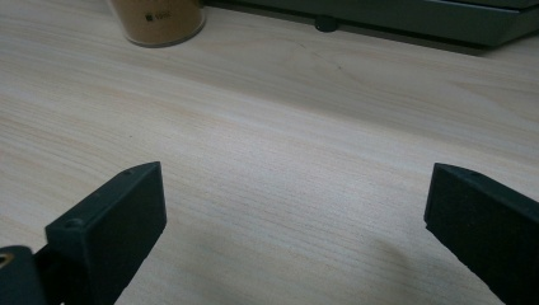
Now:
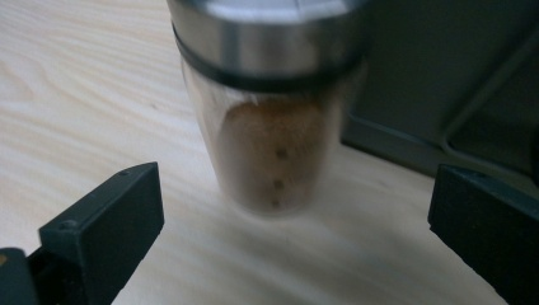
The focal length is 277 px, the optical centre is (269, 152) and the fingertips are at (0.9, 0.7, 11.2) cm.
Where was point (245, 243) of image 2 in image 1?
[132, 60]
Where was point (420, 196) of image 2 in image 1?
[279, 30]
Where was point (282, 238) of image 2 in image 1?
[164, 56]
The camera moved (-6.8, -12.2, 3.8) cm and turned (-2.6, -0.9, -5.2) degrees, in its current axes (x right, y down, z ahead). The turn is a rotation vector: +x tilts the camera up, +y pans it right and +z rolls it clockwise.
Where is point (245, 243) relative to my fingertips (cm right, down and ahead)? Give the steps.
Same point in image 1: (132, 60)
Lens distortion: small
Corrected for the turn = (132, 60) rotated by (2.6, 0.9, 5.2) degrees = (145, 35)
Shift in y = 35 − 243 = -208 px
Pixels from centre = 35 − 152 = -117 px
Depth = (focal length × move down − pixels from centre × move ahead) / shift = (277 × (-12.2) − (-117) × 3.8) / (-208) = (-3379.4 − (-444.6)) / (-208) = -2934.8 / (-208) = 14.1 cm
Right of the camera = (x − centre x) × depth / focal length = (245 − 269) × 14.1 / 277 = -1.2 cm
Down from the camera = (y − centre y) × depth / focal length = (243 − 152) × 14.1 / 277 = 4.6 cm
Offset = (right, down, depth) − fingertips = (-1.2, 4.6, 14.1) − (0.9, 0.7, 11.2) = (-2.1, 3.9, 2.9) cm
Is that point where the fingertips would close? no
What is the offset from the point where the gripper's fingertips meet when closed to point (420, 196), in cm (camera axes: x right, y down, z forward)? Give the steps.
Same point in image 1: (279, 30)
Lens distortion: small
Corrected for the turn = (279, 30) rotated by (2.6, 0.9, 5.2) degrees = (295, 16)
Shift in y = 16 − 196 = -180 px
Pixels from centre = 16 − 152 = -136 px
Depth = (focal length × move down − pixels from centre × move ahead) / shift = (277 × (-12.2) − (-136) × 3.8) / (-180) = (-3379.4 − (-516.8)) / (-180) = -2862.6 / (-180) = 15.9 cm
Right of the camera = (x − centre x) × depth / focal length = (420 − 269) × 15.9 / 277 = 8.7 cm
Down from the camera = (y − centre y) × depth / focal length = (196 − 152) × 15.9 / 277 = 2.5 cm
Offset = (right, down, depth) − fingertips = (8.7, 2.5, 15.9) − (0.9, 0.7, 11.2) = (7.8, 1.8, 4.7) cm
Is that point where the fingertips would close? no
